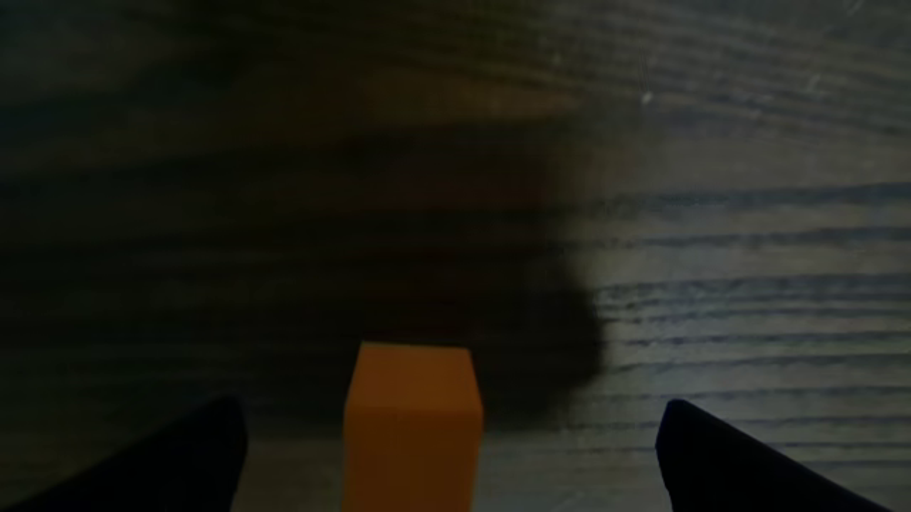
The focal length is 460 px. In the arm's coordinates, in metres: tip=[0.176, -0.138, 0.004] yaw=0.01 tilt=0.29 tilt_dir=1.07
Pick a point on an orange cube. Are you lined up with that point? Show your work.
Orange cube: pixel (413, 424)
Spot straight below the gripper: (446, 427)
Error right in the image ≈ -0.007 m
Error up in the image ≈ 0.007 m
Image right, in the arm's axes = (cos(yaw), sin(yaw)) = (cos(0.01), sin(0.01)) = (1.000, 0.010)
Image up, in the arm's axes = (-sin(yaw), cos(yaw)) = (-0.010, 1.000)
Move = error right · image right + error up · image up = -0.007 · (1.000, 0.010) + 0.007 · (-0.010, 1.000) = (-0.007, 0.007) m
Target = tip + move = (0.176, -0.138) + (-0.007, 0.007) = (0.169, -0.131) m
Distance to move = √((-0.007)² + 0.007²) = 0.010 m
Lined up (within 0.02 m)? 0.010 < 0.02, so yes
